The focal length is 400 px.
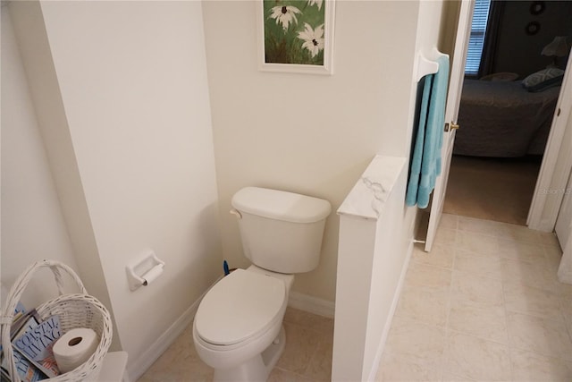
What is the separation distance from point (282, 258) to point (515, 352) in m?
1.17

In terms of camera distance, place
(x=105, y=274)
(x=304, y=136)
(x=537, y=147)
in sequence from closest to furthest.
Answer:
(x=105, y=274), (x=304, y=136), (x=537, y=147)

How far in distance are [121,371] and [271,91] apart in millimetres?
1258

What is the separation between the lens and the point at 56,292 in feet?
4.86

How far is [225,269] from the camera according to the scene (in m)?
2.08

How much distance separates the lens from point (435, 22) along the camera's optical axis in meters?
1.94

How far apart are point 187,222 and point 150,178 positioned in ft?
1.17

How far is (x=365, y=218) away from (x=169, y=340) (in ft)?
4.18

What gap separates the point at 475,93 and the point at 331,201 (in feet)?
11.0

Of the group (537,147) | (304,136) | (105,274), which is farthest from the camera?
(537,147)

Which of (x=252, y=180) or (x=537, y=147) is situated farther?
(x=537, y=147)

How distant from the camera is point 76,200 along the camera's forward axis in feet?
4.52

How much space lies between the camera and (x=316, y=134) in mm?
1769

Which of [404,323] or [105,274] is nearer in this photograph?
[105,274]

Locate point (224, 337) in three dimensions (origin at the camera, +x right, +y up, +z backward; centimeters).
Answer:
(-22, -53, -144)

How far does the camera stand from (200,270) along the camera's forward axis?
6.87ft

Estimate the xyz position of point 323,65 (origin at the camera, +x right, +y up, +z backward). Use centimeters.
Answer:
(16, 51, -163)

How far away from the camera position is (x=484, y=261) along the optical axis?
255 centimetres

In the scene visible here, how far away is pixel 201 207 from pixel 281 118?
2.02 feet

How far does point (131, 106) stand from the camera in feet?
4.87

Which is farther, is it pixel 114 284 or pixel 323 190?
pixel 323 190

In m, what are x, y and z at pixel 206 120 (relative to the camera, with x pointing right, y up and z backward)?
(-0.39, 0.35, -1.94)

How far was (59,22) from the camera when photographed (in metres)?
1.18
